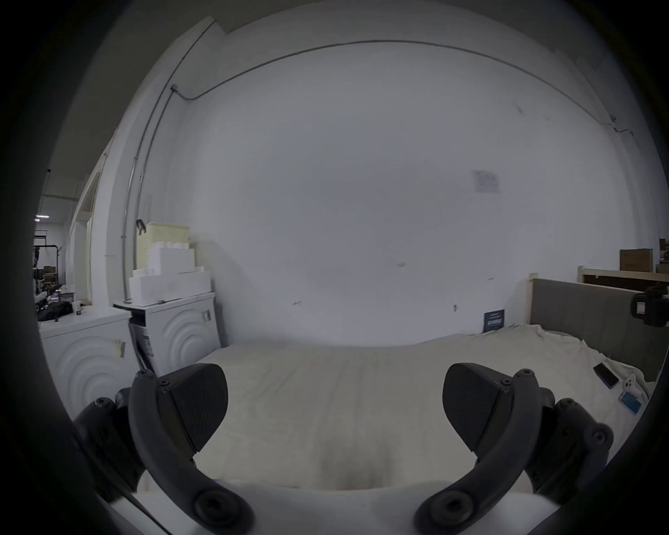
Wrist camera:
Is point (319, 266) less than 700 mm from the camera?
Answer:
no
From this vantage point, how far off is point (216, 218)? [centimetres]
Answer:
about 132.0 cm
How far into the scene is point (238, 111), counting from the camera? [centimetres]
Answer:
about 127.9 cm
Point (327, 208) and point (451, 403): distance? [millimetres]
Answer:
about 1178 mm
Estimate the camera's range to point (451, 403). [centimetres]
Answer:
about 7.1 cm
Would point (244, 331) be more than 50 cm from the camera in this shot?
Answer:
yes
